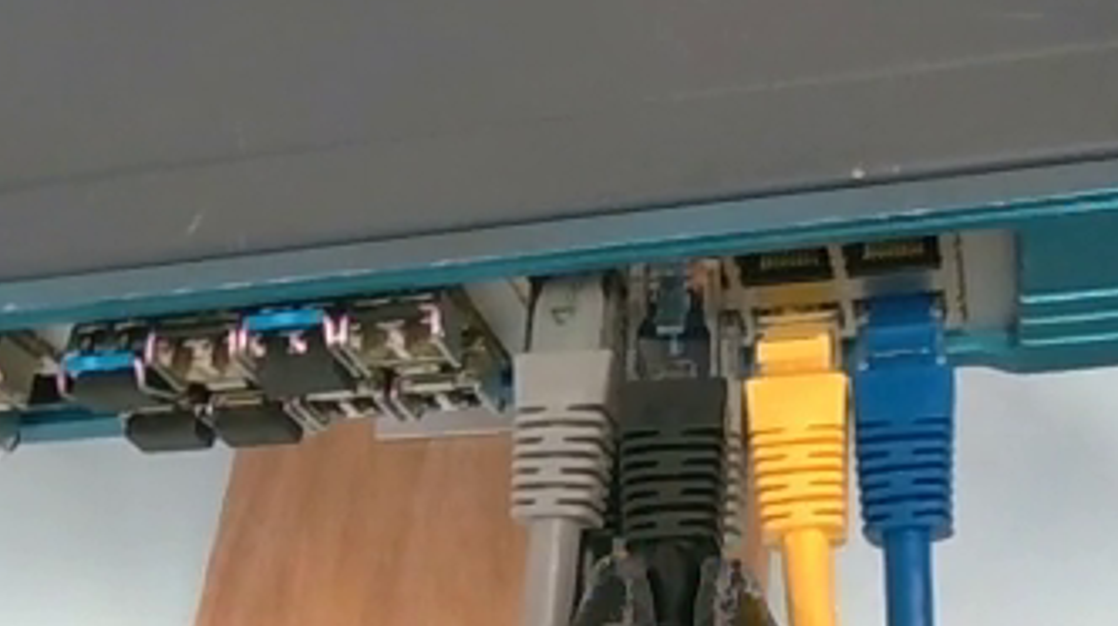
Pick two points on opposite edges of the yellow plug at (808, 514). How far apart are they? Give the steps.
Actual span ≈ 1.1 cm
Endpoints: (759, 516), (847, 514)
Span in pixels = √((847 − 759)² + (516 − 514)²) = 88 px
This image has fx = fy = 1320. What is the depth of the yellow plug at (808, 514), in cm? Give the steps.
Distance = focal length × actual span ÷ span in pixels = 1320 × 1.1 ÷ 88 = 16.5 cm
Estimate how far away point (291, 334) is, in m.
0.178
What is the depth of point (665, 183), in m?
0.165
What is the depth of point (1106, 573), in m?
0.440
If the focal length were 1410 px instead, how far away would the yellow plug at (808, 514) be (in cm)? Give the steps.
Distance = focal length × actual span ÷ span in pixels = 1410 × 1.1 ÷ 88 = 17.6 cm
